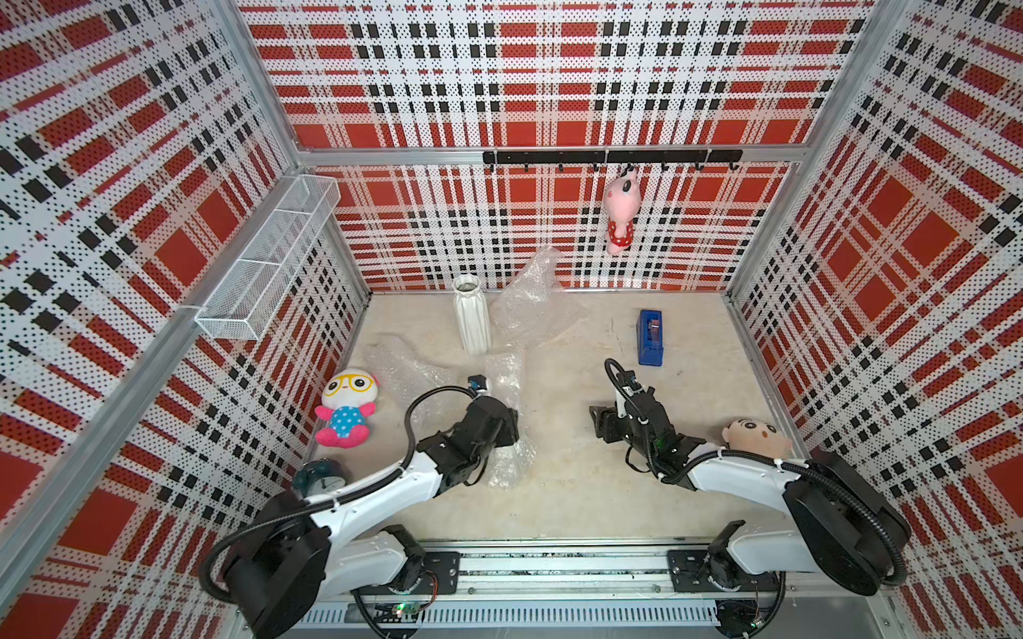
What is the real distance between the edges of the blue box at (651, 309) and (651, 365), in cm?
16.4
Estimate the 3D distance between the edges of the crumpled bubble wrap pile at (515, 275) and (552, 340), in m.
0.229
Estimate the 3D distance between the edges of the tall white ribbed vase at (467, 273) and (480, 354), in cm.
22.4
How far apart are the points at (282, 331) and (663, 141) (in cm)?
97.9
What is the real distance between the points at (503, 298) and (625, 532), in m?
0.703
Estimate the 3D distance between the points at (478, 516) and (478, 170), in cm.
80.3
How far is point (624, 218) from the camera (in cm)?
96.0
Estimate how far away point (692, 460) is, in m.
0.615
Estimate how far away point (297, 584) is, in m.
0.402
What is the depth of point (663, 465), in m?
0.662
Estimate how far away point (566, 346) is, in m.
1.113
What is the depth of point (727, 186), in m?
1.006
